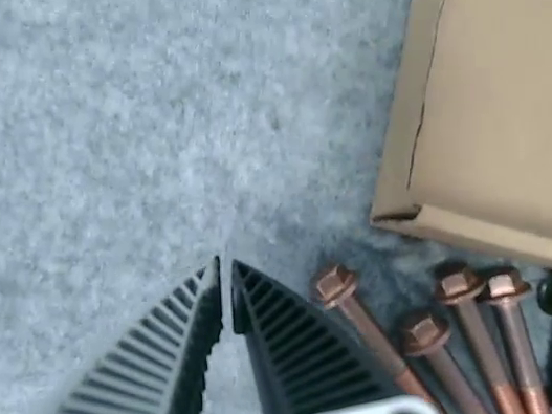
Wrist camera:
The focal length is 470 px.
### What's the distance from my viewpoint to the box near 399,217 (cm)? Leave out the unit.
14.9

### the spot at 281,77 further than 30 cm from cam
No.

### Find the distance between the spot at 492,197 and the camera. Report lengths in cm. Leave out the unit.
18.4

